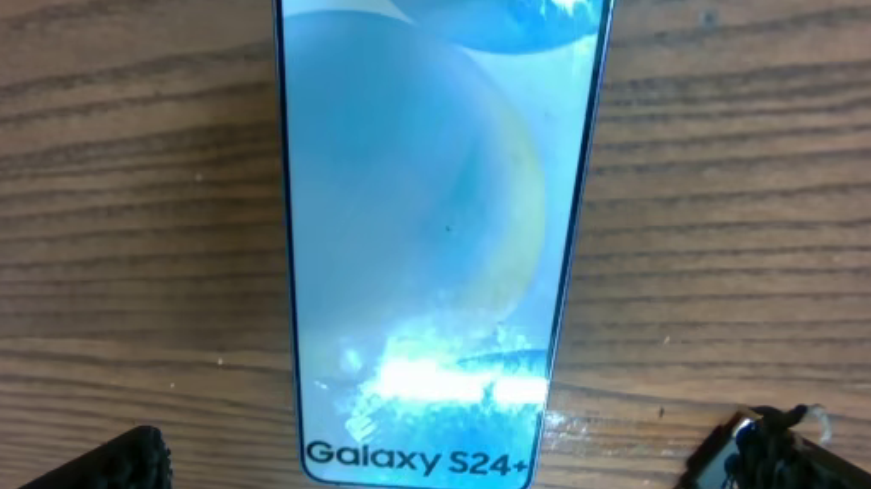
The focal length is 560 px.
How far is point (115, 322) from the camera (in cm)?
16.9
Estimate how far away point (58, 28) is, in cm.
13.6
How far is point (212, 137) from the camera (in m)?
0.146
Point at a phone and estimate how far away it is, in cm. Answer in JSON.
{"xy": [441, 45], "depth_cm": 12.5}
